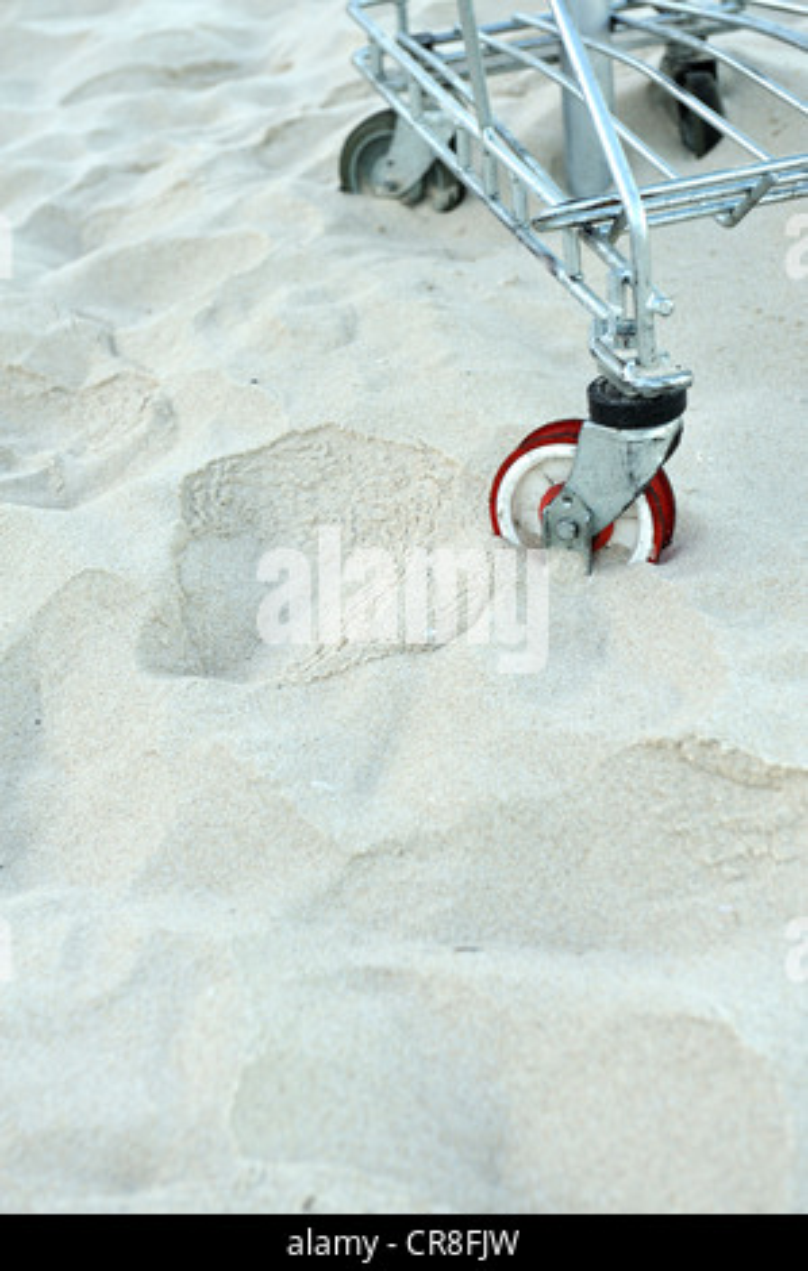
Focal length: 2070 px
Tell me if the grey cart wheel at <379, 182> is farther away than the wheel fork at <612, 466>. yes
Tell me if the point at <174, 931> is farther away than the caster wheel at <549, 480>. no
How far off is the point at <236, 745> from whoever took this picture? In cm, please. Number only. 120.0
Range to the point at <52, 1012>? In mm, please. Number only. 1059
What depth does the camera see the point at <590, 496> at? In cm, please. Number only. 128.5
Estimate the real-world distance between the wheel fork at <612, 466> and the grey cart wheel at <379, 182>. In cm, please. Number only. 72.9
